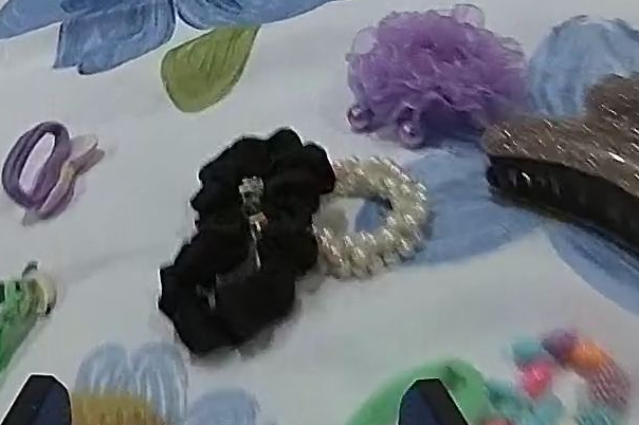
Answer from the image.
Which direction should a lid resting on the purple pom flower at pixel (431, 73) be shifted in the image to cover the black scrunchie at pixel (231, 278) instead, right or left?
Answer: left
If I want to set a napkin beside the black scrunchie on the side away from the purple pom flower at pixel (431, 73), which side of the black scrunchie is that in the image, right or left?
Answer: left
